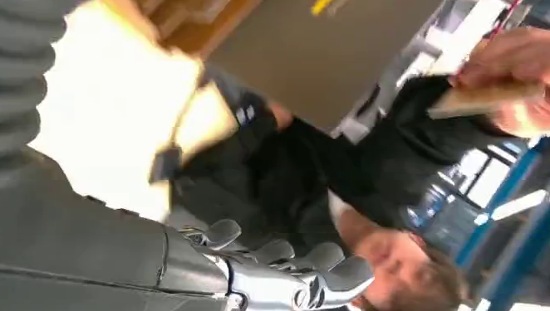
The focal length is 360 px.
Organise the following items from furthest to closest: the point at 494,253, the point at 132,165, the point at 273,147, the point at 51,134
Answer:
1. the point at 494,253
2. the point at 273,147
3. the point at 132,165
4. the point at 51,134

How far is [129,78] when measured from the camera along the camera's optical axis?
47.7cm

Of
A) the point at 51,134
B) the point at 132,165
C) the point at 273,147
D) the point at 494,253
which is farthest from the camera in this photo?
the point at 494,253

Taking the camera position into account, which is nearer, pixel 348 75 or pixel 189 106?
pixel 348 75

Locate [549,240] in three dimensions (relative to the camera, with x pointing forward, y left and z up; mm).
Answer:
(3836, -3010, -938)

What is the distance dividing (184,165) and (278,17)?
0.314m

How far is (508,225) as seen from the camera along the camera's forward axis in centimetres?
444.5

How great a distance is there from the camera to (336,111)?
0.413m

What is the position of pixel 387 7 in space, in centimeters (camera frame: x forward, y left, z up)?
(46.2, -14.6, 19.3)

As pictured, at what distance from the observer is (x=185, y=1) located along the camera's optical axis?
302 millimetres

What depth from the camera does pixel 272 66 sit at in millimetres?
476

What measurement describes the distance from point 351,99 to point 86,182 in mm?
382

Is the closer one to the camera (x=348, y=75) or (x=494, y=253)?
(x=348, y=75)

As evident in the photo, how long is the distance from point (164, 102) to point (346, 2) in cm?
30.3

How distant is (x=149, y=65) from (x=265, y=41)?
163 mm

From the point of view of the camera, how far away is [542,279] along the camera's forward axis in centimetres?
361.6

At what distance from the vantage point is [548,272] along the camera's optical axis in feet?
11.864

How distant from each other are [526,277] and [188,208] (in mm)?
4410

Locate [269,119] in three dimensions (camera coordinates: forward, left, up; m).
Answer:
(0.812, 0.012, 0.082)

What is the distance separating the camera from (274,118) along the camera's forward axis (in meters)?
0.817

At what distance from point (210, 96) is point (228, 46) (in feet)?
0.435

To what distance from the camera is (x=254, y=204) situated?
686 millimetres

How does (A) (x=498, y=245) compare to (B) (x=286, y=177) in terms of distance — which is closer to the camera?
(B) (x=286, y=177)
